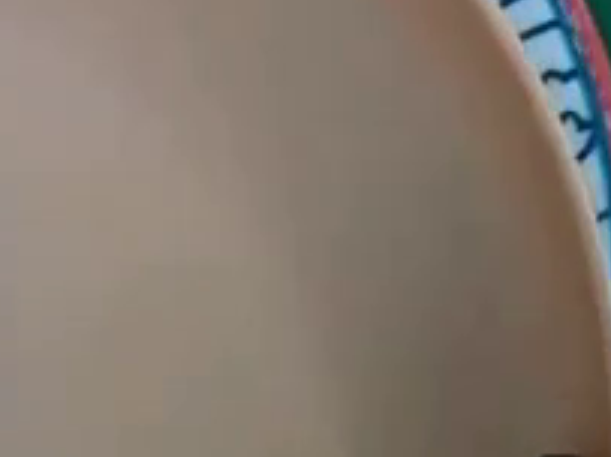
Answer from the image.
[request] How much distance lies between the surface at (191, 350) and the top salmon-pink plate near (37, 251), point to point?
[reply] Approx. 2.4 centimetres.
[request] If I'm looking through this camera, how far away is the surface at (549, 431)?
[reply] Approx. 11.0 centimetres.
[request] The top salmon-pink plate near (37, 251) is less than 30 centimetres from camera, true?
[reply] Yep.
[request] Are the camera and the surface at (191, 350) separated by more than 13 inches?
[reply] Nope.
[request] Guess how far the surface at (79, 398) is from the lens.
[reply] Approx. 13.8 centimetres.
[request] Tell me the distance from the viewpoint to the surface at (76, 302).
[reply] Approx. 14.0 centimetres.
